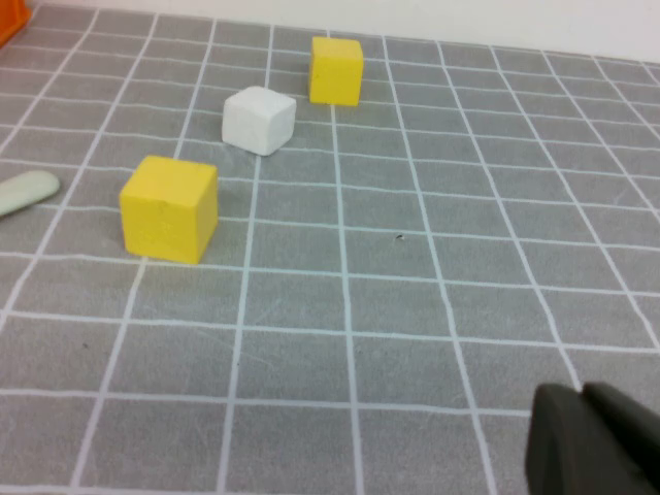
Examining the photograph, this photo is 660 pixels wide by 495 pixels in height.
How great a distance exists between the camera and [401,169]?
0.39m

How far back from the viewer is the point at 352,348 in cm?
26.9

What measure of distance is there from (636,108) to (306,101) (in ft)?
0.90

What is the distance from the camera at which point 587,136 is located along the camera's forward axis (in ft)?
1.50

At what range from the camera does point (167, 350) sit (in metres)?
0.25

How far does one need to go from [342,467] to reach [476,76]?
38.1cm

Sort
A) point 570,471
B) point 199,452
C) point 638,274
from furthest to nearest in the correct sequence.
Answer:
1. point 638,274
2. point 199,452
3. point 570,471

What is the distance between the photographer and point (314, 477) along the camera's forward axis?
0.22 meters

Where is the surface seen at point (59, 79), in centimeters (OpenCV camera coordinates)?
(-17.4, -11.7, 41.7)

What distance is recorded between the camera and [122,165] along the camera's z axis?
350 millimetres

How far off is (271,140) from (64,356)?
182 mm

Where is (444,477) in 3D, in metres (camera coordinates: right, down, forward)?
(0.045, 0.082, 0.229)

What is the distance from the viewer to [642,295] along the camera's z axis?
1.063ft

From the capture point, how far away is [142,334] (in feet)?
0.85

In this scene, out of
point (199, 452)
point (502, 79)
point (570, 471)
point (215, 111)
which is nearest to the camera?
point (570, 471)

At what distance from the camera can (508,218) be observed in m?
0.36

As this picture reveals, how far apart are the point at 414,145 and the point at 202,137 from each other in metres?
0.14

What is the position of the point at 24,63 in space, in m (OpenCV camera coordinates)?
(-0.204, -0.132, 0.430)

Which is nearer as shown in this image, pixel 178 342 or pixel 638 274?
pixel 178 342

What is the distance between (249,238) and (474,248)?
122 mm

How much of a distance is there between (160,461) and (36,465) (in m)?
0.04

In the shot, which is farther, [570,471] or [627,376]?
[627,376]

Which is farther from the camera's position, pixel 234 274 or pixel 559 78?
pixel 559 78
